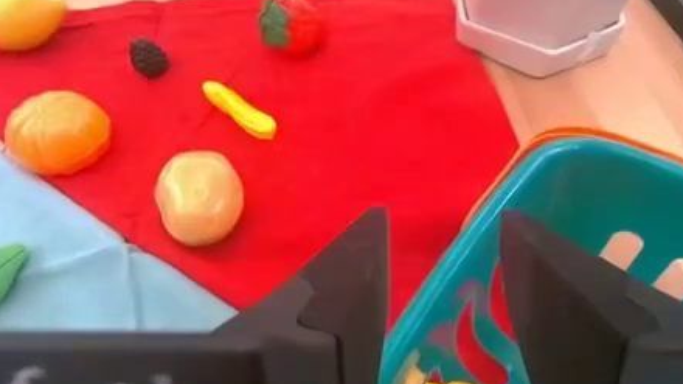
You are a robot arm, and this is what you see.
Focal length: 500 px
What's the distance between point x=241, y=103 and point x=585, y=246? Use m. Reply in plain English.
Answer: Looks like 0.221 m.
I wonder if point x=585, y=246 is further away from the camera than point x=187, y=210.
Answer: No
Distance of point x=241, y=103 from camera < 0.6 m?
Answer: Yes
Give the range difference of point x=308, y=257 relative to point x=615, y=229. Use m. Reply in plain English.
Answer: Something like 0.059 m.
How far apart, point to point, are point x=48, y=125 and point x=30, y=370? Use m. Reply in plain English.
Answer: Roughly 0.303 m in a straight line.
From where this photo was taken, how far away is point x=48, y=125? Use m. Reply in plain English.
Answer: Depth: 0.300 m.
Point x=30, y=370 is less than 0.09 m from camera, true?
Answer: Yes
Taking depth into account, what's the distance between point x=187, y=210 and point x=615, y=229? Use m. Reply in plain English.
Answer: Somewhere around 0.204 m.
